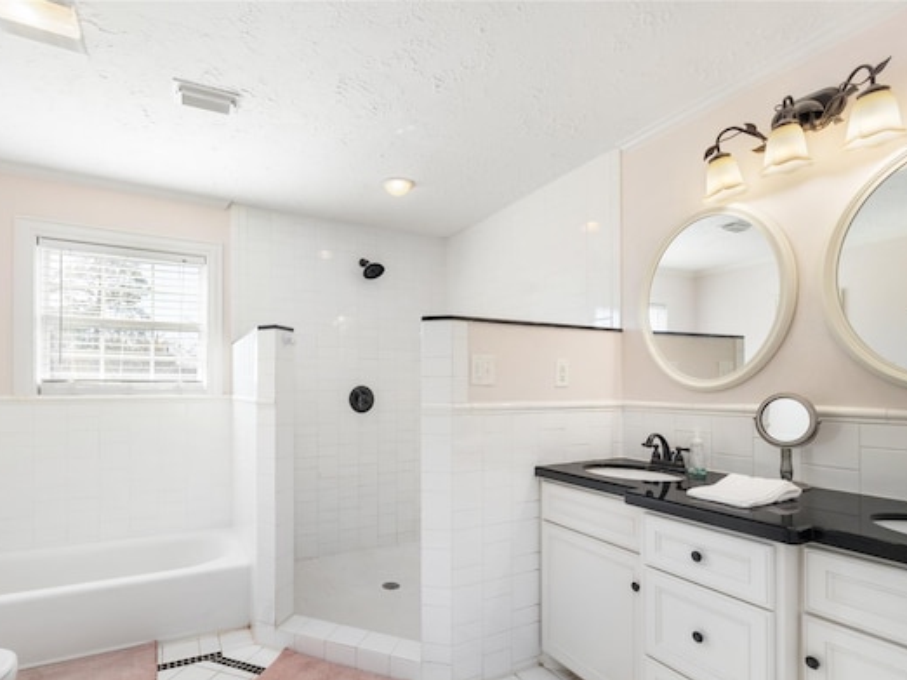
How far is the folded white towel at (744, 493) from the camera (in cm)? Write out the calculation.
Edge pixels: (694, 486), (794, 499)
True size ~ 31.1 cm
Size in pixels = sqrt((794 - 694)**2 + (499 - 486)**2) = 101 px
Focal length ~ 490 px
Distance = focal length * true size / size in pixels = 490 * 31.1 / 101 = 150.9 cm
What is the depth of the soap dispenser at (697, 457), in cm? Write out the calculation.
Edge pixels: (696, 432), (698, 477)
True size ~ 17.7 cm
Size in pixels = sqrt((698 - 696)**2 + (477 - 432)**2) = 45 px
Distance = focal length * true size / size in pixels = 490 * 17.7 / 45 = 192.7 cm
